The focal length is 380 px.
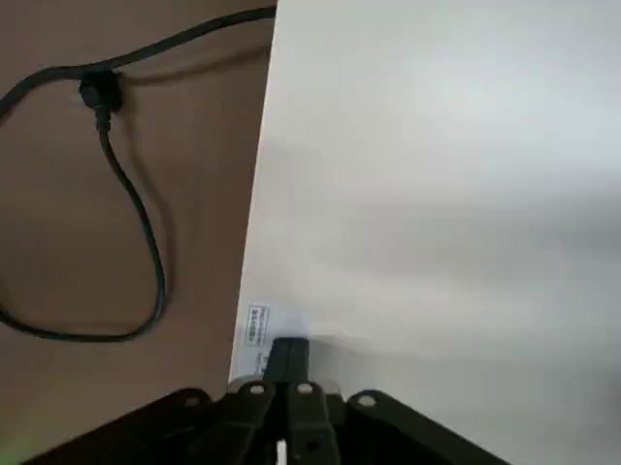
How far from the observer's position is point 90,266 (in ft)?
1.25

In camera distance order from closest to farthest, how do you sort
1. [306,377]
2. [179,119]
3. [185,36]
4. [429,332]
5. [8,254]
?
[306,377]
[429,332]
[185,36]
[179,119]
[8,254]

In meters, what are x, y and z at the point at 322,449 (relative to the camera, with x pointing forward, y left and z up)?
(0.077, -0.002, -0.043)

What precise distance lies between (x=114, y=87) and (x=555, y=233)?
35.2cm

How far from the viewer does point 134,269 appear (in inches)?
14.88

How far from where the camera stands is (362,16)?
12.9cm

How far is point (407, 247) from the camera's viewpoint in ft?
0.48

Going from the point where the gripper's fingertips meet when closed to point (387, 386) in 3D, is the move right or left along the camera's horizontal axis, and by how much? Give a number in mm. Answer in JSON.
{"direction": "right", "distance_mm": 40}

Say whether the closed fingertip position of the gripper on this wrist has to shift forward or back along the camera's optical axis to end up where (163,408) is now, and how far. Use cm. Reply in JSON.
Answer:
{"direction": "back", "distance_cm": 5.7}

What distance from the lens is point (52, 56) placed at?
1.083 ft

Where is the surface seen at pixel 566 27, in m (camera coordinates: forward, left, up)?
(0.130, -0.088, 0.073)

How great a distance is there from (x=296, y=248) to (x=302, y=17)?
0.08m

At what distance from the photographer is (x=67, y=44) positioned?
327mm

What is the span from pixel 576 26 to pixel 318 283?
5.07 inches

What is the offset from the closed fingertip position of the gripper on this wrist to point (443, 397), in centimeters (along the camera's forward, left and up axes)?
(0.0, -6.3, -1.6)

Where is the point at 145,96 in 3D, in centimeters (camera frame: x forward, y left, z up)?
(33.5, 15.0, 12.7)

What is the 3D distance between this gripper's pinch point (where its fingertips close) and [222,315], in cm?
24.6

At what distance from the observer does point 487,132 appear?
0.14 m

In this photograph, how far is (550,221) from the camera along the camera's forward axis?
0.14m

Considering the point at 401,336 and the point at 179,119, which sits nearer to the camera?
the point at 401,336

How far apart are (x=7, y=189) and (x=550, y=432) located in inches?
18.35

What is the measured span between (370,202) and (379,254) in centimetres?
2.0

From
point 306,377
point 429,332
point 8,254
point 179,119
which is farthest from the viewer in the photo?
point 8,254

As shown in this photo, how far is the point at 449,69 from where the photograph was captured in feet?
0.44

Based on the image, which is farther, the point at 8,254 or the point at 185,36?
the point at 8,254

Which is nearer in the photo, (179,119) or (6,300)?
(179,119)

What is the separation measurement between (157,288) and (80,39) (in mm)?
235
